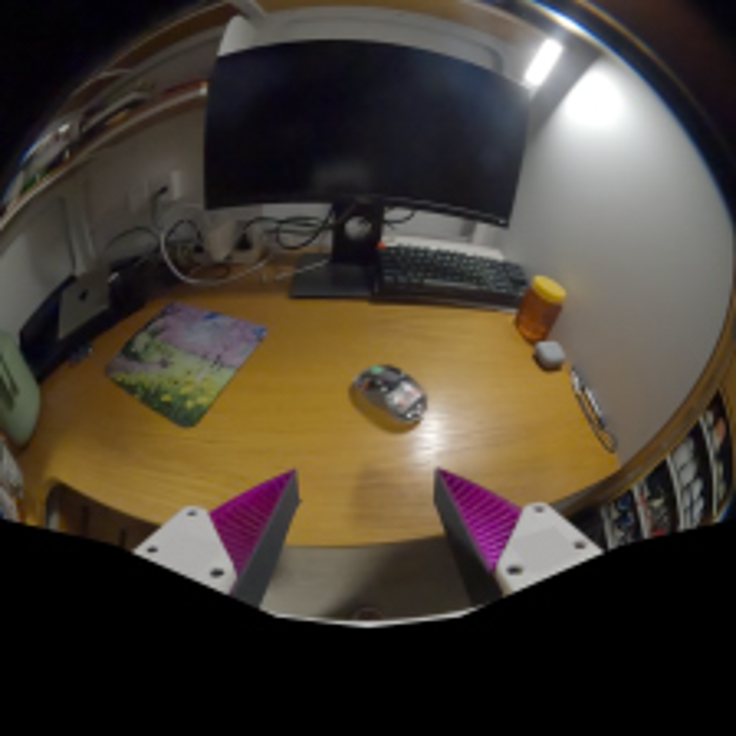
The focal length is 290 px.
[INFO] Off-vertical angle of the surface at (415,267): 77°
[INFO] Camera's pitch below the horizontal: 46°
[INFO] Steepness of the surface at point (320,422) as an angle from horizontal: 0°
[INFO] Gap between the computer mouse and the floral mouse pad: 17 centimeters
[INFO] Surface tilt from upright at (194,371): 89°
